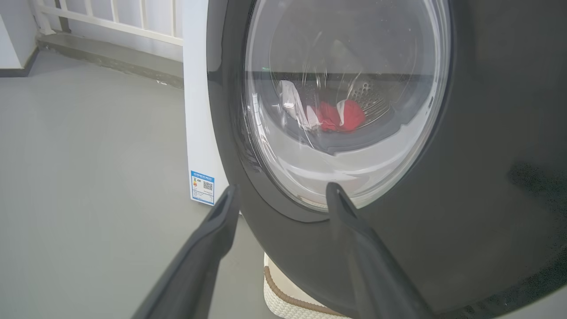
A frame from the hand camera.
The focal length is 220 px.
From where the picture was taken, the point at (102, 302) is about 408 millimetres away.
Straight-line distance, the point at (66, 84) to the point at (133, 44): 382 millimetres.
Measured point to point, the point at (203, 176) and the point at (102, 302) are 327 millimetres apart.
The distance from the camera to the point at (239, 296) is 476 millimetres.
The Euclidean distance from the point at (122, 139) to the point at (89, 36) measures 824 millimetres.
